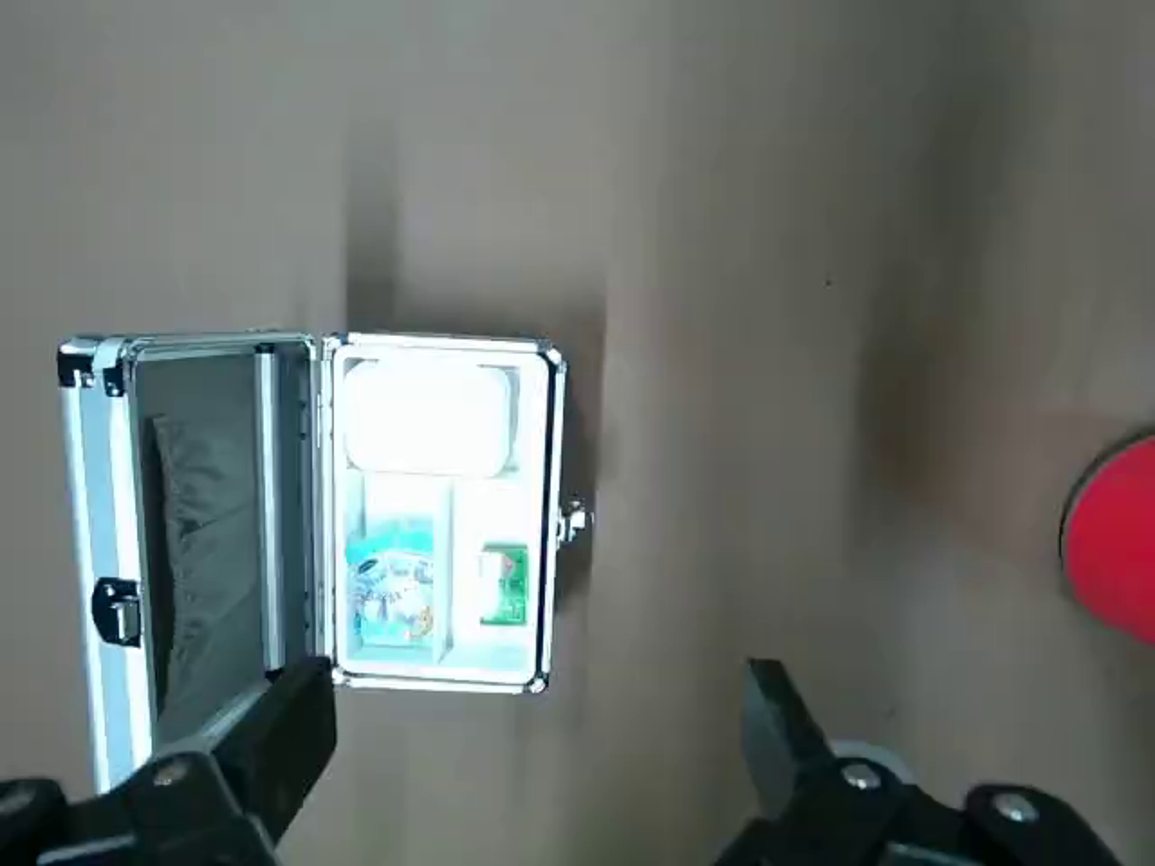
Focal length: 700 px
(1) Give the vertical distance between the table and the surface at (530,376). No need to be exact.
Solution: 113 millimetres
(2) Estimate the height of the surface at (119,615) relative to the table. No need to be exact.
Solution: 284 millimetres
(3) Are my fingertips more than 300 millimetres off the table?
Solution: yep
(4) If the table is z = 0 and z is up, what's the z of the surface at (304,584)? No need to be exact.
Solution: 120 millimetres
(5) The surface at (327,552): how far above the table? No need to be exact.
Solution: 113 millimetres
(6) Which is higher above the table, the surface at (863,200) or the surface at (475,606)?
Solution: the surface at (475,606)
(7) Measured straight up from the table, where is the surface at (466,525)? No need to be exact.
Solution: 95 millimetres
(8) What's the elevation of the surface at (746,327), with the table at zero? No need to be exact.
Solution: 0 millimetres
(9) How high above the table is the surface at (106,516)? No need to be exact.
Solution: 282 millimetres
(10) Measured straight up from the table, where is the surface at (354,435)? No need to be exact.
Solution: 113 millimetres
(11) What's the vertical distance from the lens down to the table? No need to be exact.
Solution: 587 millimetres
